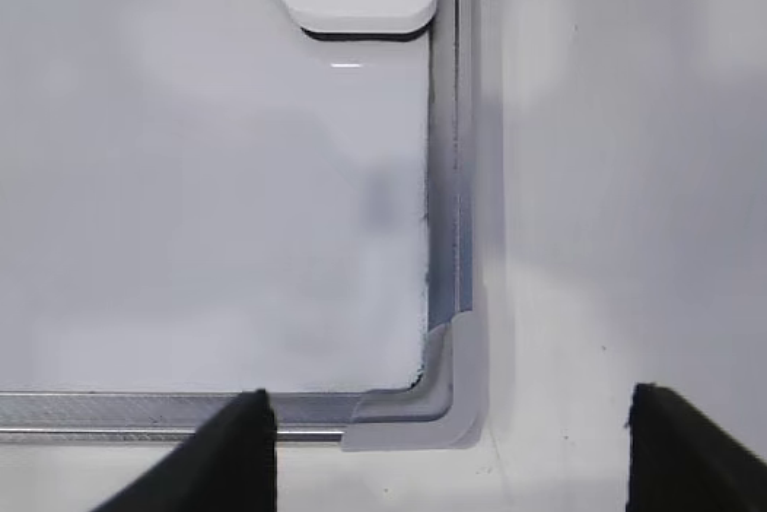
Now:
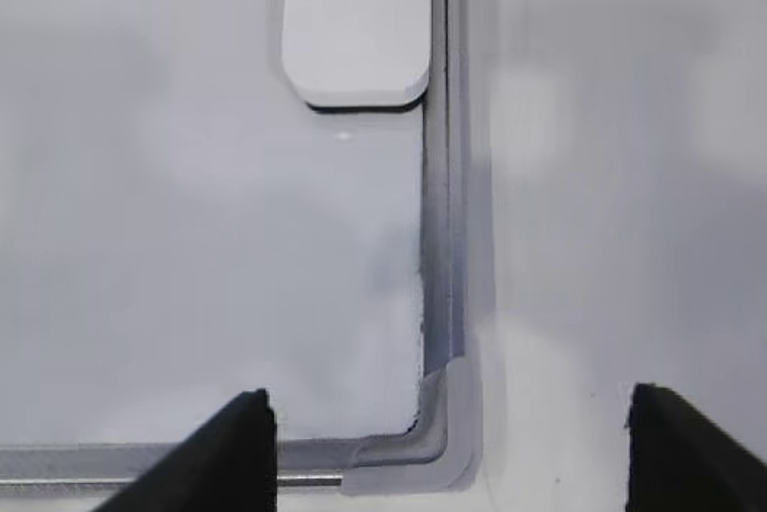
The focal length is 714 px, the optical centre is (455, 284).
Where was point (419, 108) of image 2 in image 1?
[425, 37]
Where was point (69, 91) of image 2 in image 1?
[46, 12]
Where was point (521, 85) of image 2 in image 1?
[537, 9]
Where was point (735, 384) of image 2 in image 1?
[756, 340]
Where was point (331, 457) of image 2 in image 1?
[332, 412]
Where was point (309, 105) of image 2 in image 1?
[305, 31]
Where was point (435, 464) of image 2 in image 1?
[440, 422]
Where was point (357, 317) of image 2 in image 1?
[359, 264]
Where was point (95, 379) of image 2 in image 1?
[85, 326]
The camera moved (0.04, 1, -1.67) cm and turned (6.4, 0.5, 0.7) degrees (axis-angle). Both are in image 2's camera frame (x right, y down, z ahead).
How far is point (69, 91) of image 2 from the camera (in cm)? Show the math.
In image 1: (46, 12)
Lens distortion: small
Corrected for the turn = (46, 12) rotated by (-6.4, -0.5, -0.7) degrees = (49, 104)
Parallax in x = 49 - 69 = -20 px
Pixels from centre = 49 - 455 = -406 px
Depth = (focal length * move right - pixels from centre * move ahead) / parallax = (714 * 0.04 - (-406) * (-1.67)) / (-20) = (28.56 - 678.02) / (-20) = -649.46 / (-20) = 32.5 cm
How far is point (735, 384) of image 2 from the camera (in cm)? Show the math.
In image 1: (756, 340)
Lens distortion: small
Corrected for the turn = (756, 340) rotated by (-6.4, -0.5, -0.7) degrees = (754, 417)
Parallax in y = 417 - 384 = 33 px
Pixels from centre = 417 - 284 = 133 px
Depth = (focal length * move down - pixels from centre * move ahead) / parallax = (714 * 1 - 133 * (-1.67)) / 33 = (714 - (-222.11)) / 33 = 936.11 / 33 = 28.4 cm
